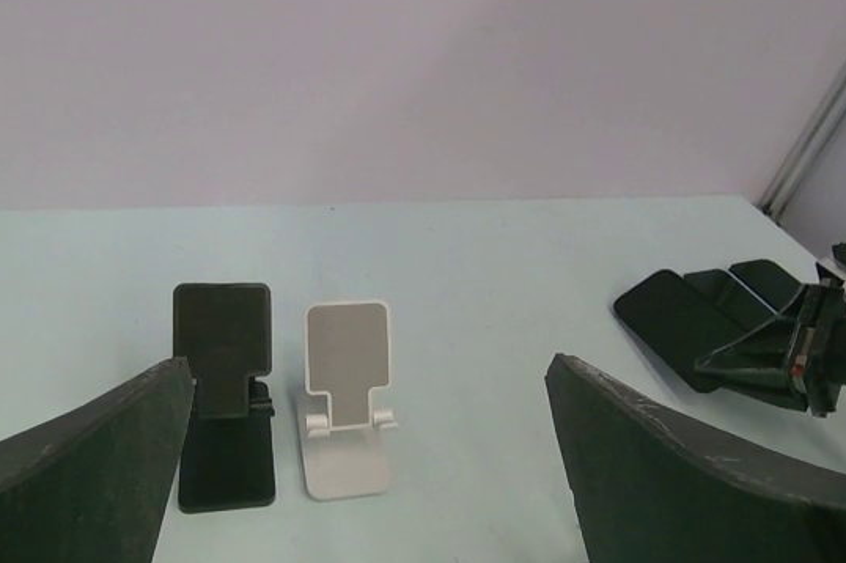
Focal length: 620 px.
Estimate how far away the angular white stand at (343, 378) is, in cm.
47.5
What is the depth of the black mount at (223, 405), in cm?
44.9
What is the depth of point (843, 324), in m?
0.492
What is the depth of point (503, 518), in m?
0.468
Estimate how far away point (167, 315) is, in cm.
58.5
